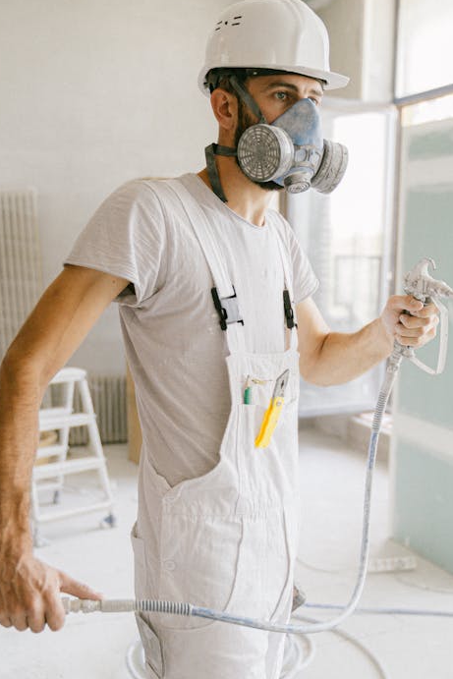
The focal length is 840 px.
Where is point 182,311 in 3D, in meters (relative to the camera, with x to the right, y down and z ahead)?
(-0.07, -0.05, 1.43)

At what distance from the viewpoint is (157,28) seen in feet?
19.8

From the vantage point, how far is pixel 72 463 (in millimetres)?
4181

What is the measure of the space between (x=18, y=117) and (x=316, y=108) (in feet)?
14.9

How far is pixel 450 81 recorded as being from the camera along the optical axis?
5.31 meters

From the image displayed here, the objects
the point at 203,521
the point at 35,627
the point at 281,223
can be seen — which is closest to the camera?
the point at 35,627

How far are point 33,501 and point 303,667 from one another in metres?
1.77

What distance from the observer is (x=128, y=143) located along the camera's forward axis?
238 inches

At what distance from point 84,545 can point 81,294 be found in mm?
2910

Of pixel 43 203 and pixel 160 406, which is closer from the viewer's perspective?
pixel 160 406

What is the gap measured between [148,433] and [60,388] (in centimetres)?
436

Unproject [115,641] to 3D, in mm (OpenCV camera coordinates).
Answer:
(-399, 1084, 2985)

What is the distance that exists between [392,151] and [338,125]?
16.2 inches

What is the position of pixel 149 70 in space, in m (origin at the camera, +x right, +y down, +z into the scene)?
(-0.53, -1.89, 6.04)

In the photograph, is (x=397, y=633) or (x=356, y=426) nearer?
(x=397, y=633)

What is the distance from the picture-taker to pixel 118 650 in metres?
2.91

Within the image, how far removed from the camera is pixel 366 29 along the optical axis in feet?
18.8

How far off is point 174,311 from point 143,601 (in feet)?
1.62

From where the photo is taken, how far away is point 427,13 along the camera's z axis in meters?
5.50

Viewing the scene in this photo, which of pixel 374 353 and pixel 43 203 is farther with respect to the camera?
pixel 43 203

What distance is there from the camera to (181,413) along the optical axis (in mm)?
1432

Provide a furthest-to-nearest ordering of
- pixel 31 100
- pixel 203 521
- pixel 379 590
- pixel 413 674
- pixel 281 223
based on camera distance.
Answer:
pixel 31 100 → pixel 379 590 → pixel 413 674 → pixel 281 223 → pixel 203 521

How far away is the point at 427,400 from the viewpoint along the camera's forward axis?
370 centimetres
